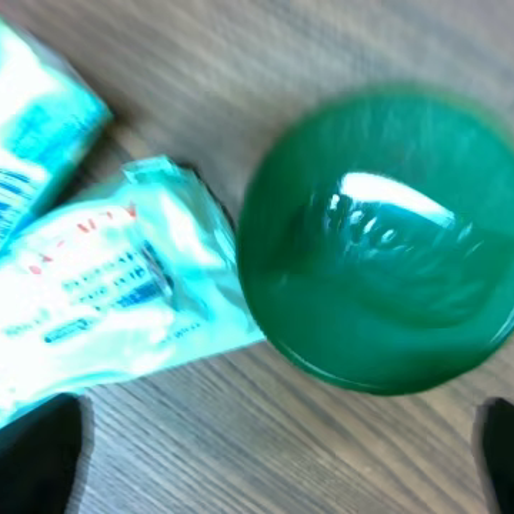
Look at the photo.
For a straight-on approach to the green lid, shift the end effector 22 millimetres to the right and 37 millimetres up.
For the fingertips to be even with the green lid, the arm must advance 15 millimetres.
